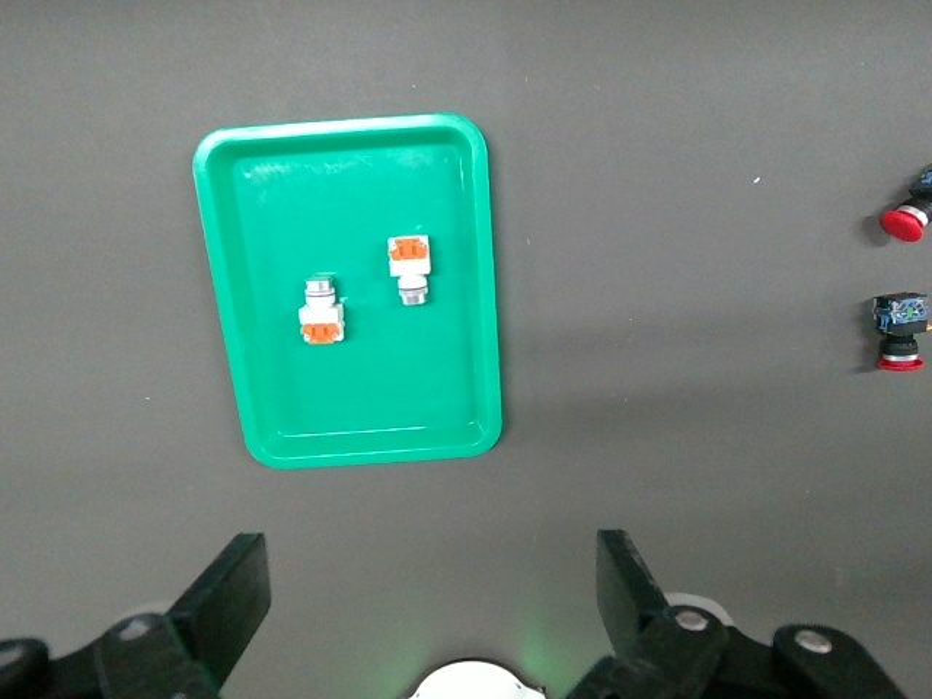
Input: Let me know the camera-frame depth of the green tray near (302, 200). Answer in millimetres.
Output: Estimated at 534 mm.
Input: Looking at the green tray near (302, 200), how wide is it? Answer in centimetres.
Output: 26.3 cm
